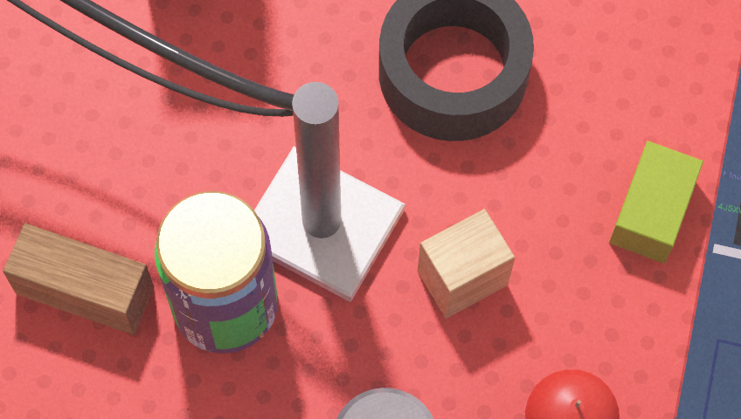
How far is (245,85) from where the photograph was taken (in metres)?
1.108

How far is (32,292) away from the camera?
124.0 centimetres

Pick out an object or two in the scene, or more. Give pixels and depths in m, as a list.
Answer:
- block (465,263): 1.207 m

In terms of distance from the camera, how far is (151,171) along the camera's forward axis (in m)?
1.295

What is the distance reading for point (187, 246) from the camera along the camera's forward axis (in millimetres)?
1132

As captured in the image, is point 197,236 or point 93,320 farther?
point 93,320

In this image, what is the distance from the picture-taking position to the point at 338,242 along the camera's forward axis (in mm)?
1262

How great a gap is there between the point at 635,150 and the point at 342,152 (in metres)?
0.213

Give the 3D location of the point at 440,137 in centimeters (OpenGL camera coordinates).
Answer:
(5.1, 5.2, -130.1)

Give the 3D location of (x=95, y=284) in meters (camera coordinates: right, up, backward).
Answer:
(-0.186, -0.051, -1.211)

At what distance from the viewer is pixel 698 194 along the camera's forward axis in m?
1.292

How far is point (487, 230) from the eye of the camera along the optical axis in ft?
3.986

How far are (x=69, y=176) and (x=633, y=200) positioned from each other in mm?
404

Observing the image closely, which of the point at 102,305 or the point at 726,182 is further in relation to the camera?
the point at 726,182

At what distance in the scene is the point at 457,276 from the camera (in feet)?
3.948

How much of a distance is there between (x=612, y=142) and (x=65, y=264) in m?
0.404

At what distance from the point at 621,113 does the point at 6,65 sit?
45.5 centimetres

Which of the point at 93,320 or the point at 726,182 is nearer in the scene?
the point at 93,320
